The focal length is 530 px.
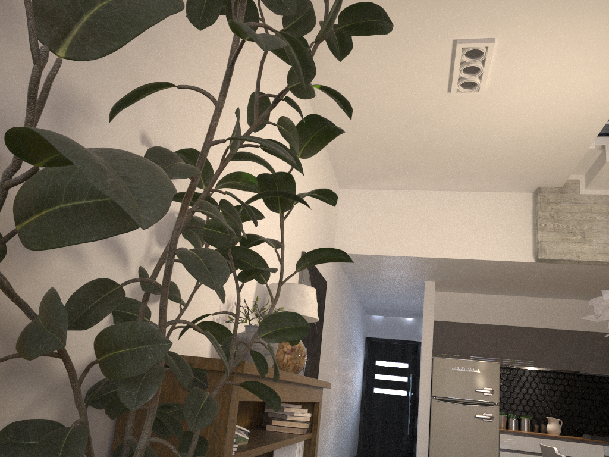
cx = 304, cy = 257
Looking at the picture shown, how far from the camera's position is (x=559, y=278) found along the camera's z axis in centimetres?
637

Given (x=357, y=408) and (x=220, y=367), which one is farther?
(x=357, y=408)

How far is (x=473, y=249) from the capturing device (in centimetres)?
597

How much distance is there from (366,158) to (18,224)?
201 inches

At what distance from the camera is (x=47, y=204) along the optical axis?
674 millimetres

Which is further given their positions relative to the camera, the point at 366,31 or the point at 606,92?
the point at 606,92

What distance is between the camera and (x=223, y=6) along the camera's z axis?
1.64 metres

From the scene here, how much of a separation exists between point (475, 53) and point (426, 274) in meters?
3.52

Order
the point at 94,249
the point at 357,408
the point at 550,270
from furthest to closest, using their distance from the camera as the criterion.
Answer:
the point at 357,408
the point at 550,270
the point at 94,249

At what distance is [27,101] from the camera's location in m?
0.56

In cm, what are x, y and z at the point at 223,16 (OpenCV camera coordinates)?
(-40, -120, 263)

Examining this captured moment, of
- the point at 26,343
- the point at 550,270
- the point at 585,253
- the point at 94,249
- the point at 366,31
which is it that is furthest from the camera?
the point at 550,270

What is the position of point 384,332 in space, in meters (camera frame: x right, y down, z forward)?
(1.60, 1.49, 10.51)

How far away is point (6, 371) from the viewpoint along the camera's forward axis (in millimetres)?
1344

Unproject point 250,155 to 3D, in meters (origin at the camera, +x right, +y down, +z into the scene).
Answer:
(-0.19, -0.35, 1.80)

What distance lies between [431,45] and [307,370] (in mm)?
2940

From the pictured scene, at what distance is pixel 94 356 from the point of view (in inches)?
67.2

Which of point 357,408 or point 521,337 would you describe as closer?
point 521,337

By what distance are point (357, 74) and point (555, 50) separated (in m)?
1.42

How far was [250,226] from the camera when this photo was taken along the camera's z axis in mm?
3183

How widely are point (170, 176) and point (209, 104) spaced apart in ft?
5.83

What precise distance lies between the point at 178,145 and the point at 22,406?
1.20 m

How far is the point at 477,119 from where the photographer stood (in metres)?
4.61
